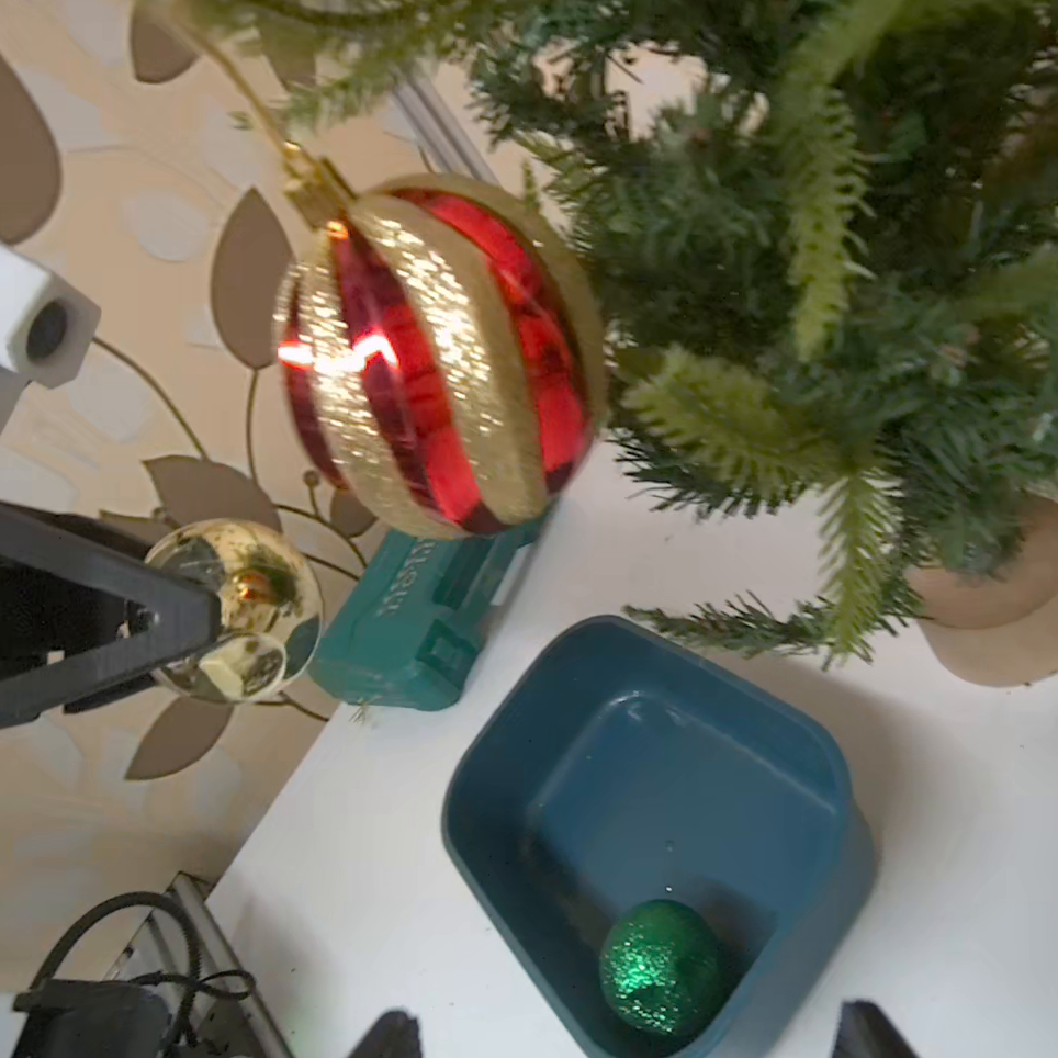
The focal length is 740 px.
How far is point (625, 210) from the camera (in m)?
0.195
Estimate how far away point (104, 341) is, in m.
0.658
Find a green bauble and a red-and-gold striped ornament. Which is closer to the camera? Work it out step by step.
Green bauble: pixel (663, 968), depth ≈ 32.7 cm
Red-and-gold striped ornament: pixel (436, 324), depth ≈ 15.1 cm
Compare the depths: 15.1 < 32.7
Answer: red-and-gold striped ornament
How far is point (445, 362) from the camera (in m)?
0.153
